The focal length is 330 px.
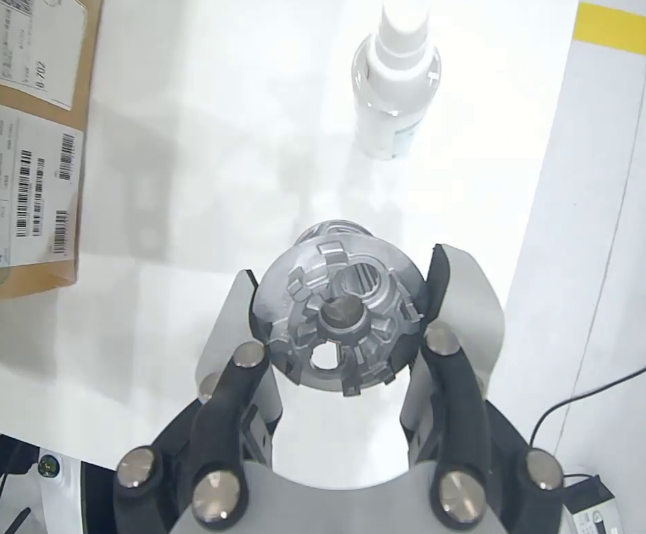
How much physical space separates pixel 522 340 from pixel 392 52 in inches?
35.37

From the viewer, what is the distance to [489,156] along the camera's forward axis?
8.67 inches

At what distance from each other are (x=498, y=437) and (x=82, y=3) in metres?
0.343

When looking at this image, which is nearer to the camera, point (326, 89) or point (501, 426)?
point (501, 426)

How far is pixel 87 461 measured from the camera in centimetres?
31.3

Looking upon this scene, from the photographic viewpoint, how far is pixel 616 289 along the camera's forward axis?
744mm

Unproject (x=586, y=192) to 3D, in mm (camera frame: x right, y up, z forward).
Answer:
(637, 174, 722)

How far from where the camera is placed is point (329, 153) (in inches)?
9.32

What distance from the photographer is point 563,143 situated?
722mm

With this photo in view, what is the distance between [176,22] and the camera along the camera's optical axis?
0.237 m

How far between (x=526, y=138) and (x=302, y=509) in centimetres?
25.1

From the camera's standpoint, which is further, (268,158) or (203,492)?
(268,158)

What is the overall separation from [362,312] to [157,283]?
0.220 meters

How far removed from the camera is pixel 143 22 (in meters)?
0.241

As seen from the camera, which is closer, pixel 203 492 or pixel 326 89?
pixel 203 492

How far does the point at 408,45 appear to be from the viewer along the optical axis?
0.103m

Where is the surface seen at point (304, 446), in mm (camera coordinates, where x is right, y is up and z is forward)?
(-16, -152, 281)

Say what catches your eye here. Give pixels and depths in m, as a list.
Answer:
- spray bottle [395, 94]: 0.128 m
